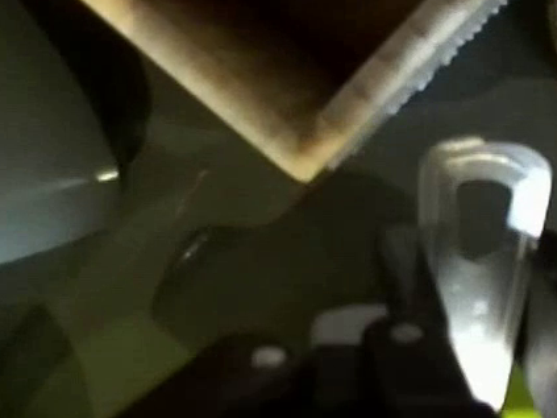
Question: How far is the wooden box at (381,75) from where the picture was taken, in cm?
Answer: 17.1

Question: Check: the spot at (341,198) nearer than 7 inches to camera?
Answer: no

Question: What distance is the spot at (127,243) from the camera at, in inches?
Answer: 11.2

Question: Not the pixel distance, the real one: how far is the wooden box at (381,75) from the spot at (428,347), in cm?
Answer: 6.2

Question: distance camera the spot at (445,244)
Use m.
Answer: 0.161

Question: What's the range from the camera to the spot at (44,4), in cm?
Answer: 27.2

